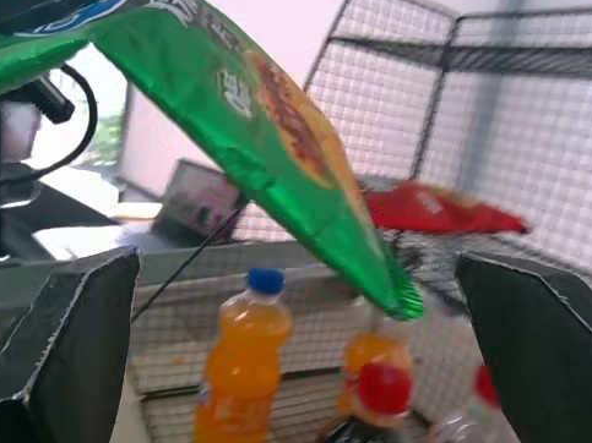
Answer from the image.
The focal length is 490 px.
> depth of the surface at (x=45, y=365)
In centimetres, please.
Maybe 6 cm.
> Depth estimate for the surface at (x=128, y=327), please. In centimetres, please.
Roughly 9 cm from the viewpoint.
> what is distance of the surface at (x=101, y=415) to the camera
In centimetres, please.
7 cm from the camera.
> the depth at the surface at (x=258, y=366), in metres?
0.35 m or so.
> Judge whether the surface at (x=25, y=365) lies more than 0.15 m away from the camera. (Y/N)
N
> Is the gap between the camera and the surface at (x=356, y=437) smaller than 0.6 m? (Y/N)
Y
